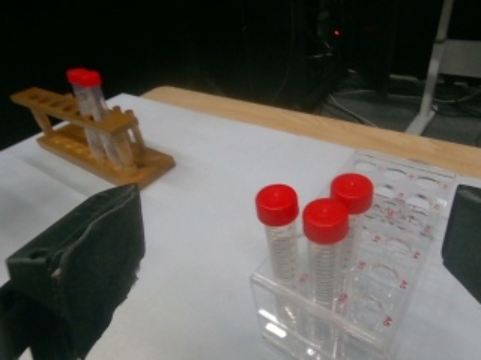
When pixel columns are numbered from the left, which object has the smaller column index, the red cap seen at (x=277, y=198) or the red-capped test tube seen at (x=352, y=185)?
the red cap
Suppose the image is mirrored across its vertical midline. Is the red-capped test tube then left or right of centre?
left
